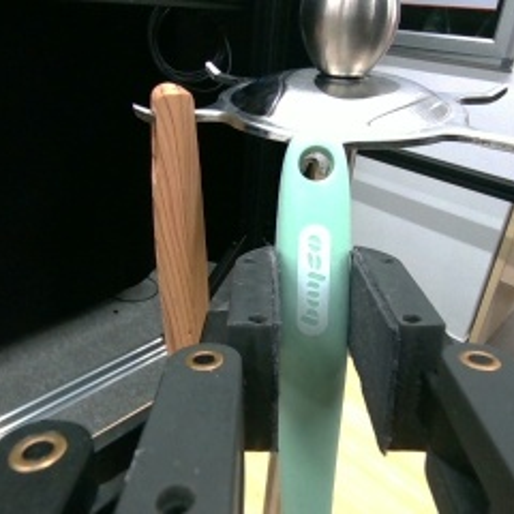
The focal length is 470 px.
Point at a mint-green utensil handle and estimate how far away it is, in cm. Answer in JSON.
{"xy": [313, 311], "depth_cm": 11.1}
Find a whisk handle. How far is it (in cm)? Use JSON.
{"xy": [176, 215], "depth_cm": 15.4}
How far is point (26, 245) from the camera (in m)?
1.297
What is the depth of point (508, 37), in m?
1.175
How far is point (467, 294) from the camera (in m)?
1.483
